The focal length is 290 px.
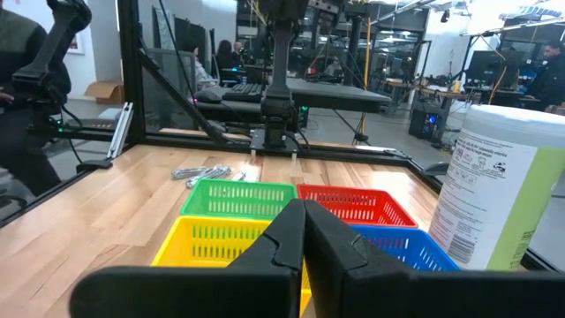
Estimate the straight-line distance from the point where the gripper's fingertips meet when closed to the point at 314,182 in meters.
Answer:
0.521

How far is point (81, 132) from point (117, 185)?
35.3cm

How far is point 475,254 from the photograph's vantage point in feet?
1.153

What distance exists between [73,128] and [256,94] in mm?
635

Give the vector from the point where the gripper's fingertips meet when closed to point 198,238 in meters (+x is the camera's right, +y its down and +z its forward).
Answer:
(-0.109, 0.073, 0.233)

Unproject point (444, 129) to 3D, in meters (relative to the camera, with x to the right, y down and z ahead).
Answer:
(2.371, -0.459, 4.101)

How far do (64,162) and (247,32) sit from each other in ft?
13.745

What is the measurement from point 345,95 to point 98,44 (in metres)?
4.822

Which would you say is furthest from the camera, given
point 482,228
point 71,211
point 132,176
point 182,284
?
point 132,176

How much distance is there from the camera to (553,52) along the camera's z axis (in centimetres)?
356.0

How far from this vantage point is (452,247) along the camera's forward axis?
367 mm

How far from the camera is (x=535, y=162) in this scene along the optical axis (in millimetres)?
303

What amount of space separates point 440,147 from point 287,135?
12.904ft

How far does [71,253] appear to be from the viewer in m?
0.343

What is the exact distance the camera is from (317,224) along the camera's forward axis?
0.082m

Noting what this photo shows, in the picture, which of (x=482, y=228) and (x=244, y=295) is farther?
(x=482, y=228)

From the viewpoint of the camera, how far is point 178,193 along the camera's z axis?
516 mm

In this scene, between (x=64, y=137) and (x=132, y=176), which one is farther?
(x=64, y=137)

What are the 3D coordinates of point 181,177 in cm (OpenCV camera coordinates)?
(-20.0, 3.4, 57.8)

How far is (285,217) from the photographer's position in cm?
8.6

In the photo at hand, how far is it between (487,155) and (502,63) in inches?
173.31

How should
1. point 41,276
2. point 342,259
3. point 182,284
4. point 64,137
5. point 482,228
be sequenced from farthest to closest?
point 64,137 > point 482,228 > point 41,276 > point 342,259 > point 182,284

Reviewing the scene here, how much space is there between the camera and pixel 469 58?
4.119 metres

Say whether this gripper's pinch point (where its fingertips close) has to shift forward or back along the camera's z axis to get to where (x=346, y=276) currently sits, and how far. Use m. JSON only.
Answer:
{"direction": "back", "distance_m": 0.051}

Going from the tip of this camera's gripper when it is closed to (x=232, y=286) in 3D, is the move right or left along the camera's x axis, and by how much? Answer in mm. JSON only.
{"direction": "left", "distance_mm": 16}

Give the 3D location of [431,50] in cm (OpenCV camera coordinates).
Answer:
(235.3, -171.9, 441.8)
